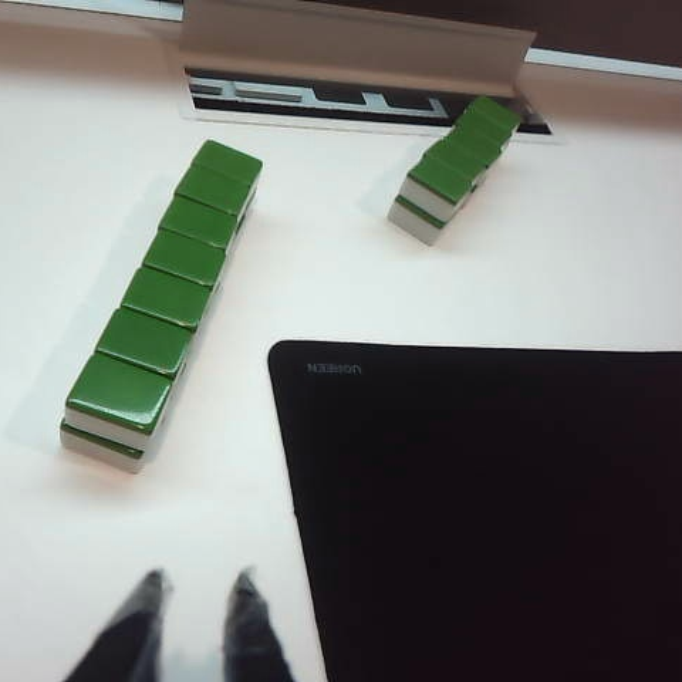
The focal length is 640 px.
Q: Where along the depth axis is the tile at pixel (154, 344), counting from the camera?
A: 33.3 centimeters
Q: Check the length of the tile at pixel (154, 344).
A: 4.3 centimeters
